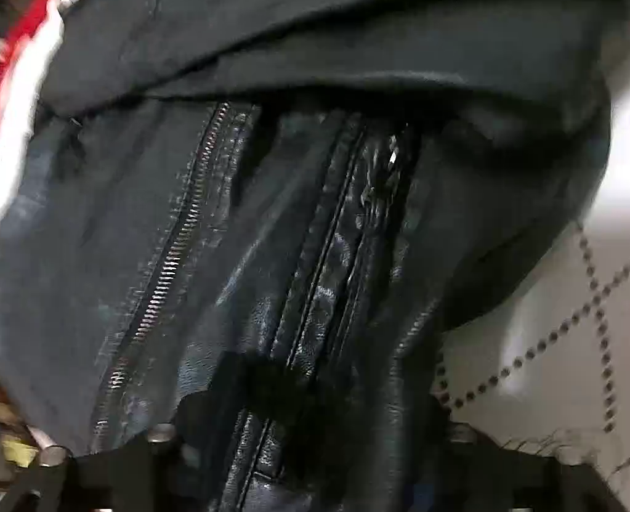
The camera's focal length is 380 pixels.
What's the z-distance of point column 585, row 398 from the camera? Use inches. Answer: The depth is 5.8 inches.
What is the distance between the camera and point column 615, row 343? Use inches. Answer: That's 5.7 inches.
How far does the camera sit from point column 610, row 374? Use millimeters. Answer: Roughly 143 millimeters from the viewpoint.
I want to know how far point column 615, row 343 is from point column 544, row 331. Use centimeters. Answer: About 4.3 centimeters.
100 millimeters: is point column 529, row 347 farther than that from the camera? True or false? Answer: True
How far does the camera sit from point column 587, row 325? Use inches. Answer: About 6.0 inches.
